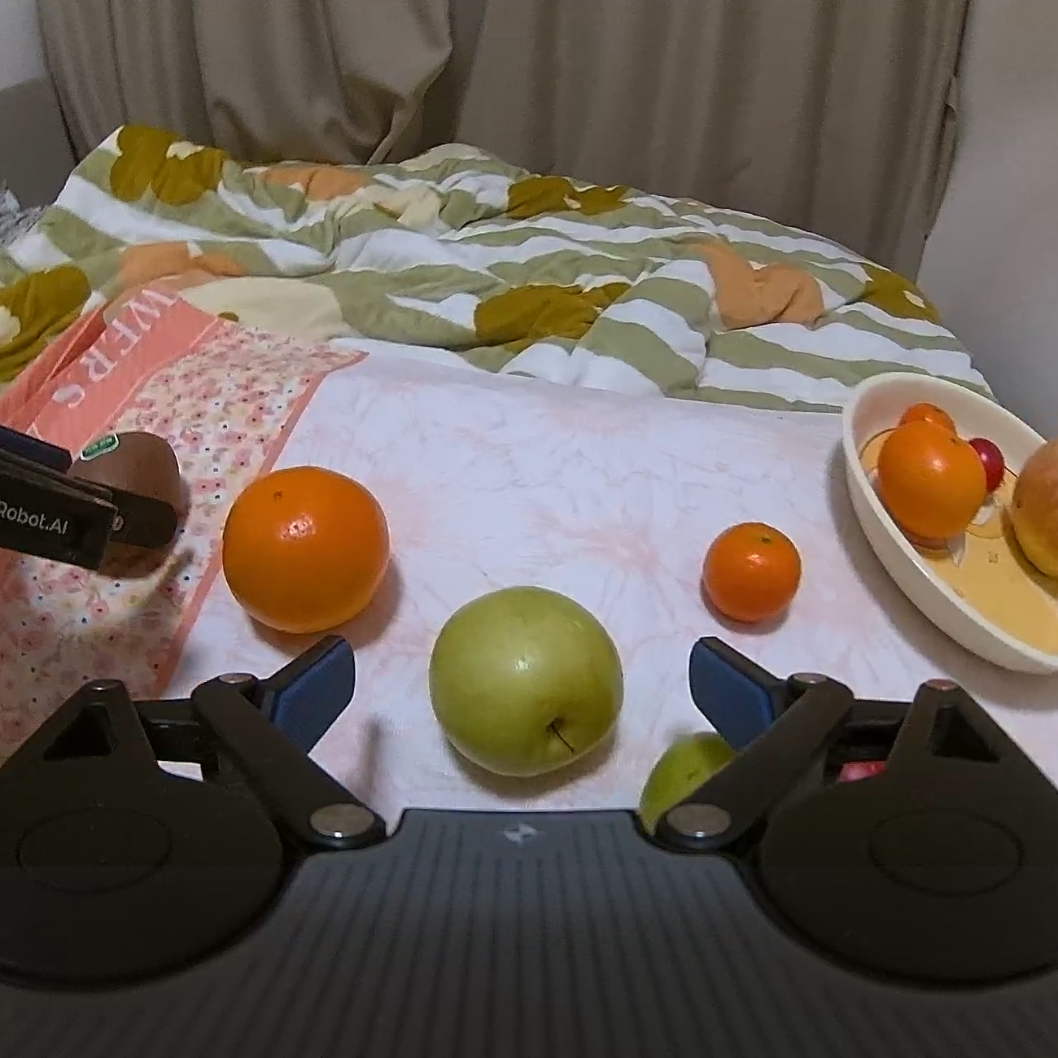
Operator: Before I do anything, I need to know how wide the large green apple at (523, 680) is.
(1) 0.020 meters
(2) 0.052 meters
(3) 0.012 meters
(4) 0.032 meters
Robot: (2) 0.052 meters
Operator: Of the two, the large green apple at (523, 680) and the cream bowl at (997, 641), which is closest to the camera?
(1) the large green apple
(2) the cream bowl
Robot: (1) the large green apple
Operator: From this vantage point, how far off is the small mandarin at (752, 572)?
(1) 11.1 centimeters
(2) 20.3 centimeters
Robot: (2) 20.3 centimeters
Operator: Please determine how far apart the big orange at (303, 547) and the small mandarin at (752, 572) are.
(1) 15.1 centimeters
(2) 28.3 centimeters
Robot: (1) 15.1 centimeters
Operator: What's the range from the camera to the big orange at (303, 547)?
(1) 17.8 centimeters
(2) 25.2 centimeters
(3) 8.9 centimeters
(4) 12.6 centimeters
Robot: (1) 17.8 centimeters
